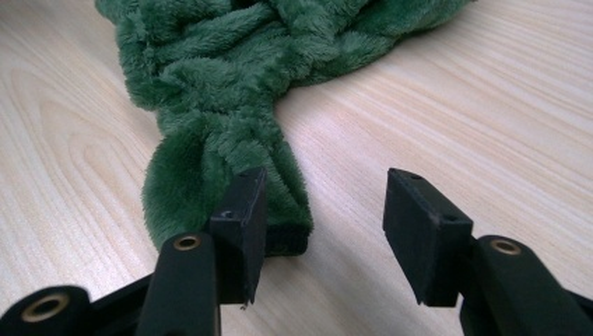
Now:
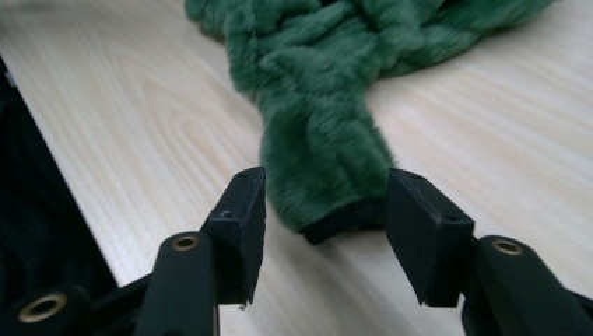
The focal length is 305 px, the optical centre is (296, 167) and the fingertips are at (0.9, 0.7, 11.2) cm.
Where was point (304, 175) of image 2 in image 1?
[192, 208]
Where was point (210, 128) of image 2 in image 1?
[113, 151]
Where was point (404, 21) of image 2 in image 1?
[318, 30]
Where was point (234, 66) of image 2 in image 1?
[129, 79]
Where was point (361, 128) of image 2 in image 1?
[260, 148]
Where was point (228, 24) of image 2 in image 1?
[119, 33]
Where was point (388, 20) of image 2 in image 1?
[299, 28]
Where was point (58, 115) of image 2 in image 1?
out of view
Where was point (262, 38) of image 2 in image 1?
[159, 47]
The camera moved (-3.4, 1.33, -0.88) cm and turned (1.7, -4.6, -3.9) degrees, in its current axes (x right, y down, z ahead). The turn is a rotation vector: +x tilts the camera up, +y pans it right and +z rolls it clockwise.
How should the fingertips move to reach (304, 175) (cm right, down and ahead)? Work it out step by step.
Match in image 1: (192, 208)
Lens distortion: small
With the camera's turn undone = (192, 208) rotated by (-1.7, 4.6, 3.9) degrees = (216, 210)
Disparity in x = 216 - 304 = -88 px
Pixels from centre = 216 - 296 = -80 px
Depth = (focal length * move right - pixels from centre * move ahead) / disparity = (305 * (-3.4) - (-80) * (-0.88)) / (-88) = (-1037 - 70.4) / (-88) = -1107.4 / (-88) = 12.6 cm
Right of the camera = (x - centre x) * depth / focal length = (304 - 296) * 12.6 / 305 = 0.3 cm
Down from the camera = (y - centre y) * depth / focal length = (175 - 167) * 12.6 / 305 = 0.3 cm
Offset = (right, down, depth) - fingertips = (0.3, 0.3, 12.6) - (0.9, 0.7, 11.2) = (-0.6, -0.4, 1.4) cm
Would closing now pinch that exact spot? maybe
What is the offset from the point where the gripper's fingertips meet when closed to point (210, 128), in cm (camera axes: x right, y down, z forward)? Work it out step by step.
Match in image 1: (113, 151)
Lens distortion: small
With the camera's turn undone = (113, 151) rotated by (-1.7, 4.6, 3.9) degrees = (146, 150)
Disparity in x = 146 - 210 = -64 px
Pixels from centre = 146 - 296 = -150 px
Depth = (focal length * move right - pixels from centre * move ahead) / disparity = (305 * (-3.4) - (-150) * (-0.88)) / (-64) = (-1037 - 132) / (-64) = -1169 / (-64) = 18.3 cm
Right of the camera = (x - centre x) * depth / focal length = (210 - 296) * 18.3 / 305 = -5.2 cm
Down from the camera = (y - centre y) * depth / focal length = (128 - 167) * 18.3 / 305 = -2.3 cm
Offset = (right, down, depth) - fingertips = (-5.2, -2.3, 18.3) - (0.9, 0.7, 11.2) = (-6.1, -3.0, 7.1) cm
Would closing now pinch that exact spot? no
